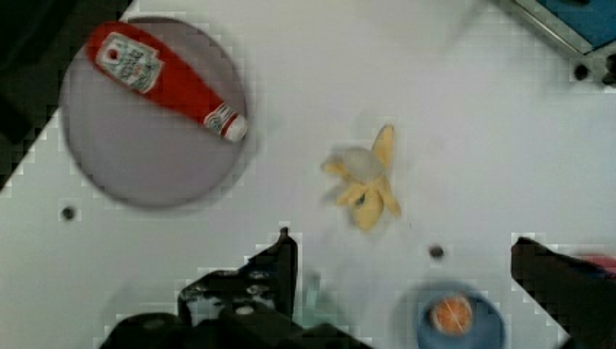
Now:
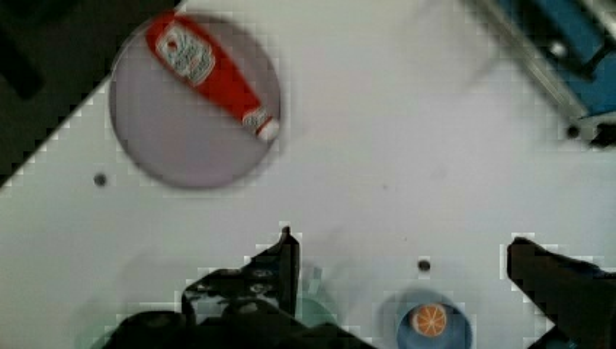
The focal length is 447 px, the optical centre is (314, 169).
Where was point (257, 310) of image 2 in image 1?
on the gripper
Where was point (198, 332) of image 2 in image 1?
on the gripper
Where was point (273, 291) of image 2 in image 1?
on the gripper
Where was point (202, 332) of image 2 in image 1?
on the gripper
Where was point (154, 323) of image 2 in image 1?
on the gripper
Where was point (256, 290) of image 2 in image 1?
on the gripper
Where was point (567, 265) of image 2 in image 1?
on the gripper
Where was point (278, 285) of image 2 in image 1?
on the gripper
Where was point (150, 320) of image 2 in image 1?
on the gripper
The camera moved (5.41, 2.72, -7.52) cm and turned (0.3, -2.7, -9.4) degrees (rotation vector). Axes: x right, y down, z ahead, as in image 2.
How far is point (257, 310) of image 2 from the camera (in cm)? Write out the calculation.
Same point in image 1: it moves with the camera, so can't triangulate
Depth by eye ≈ 10.1 cm
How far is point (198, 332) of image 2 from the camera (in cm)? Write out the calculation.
Same point in image 1: it moves with the camera, so can't triangulate
Depth by eye ≈ 9.8 cm
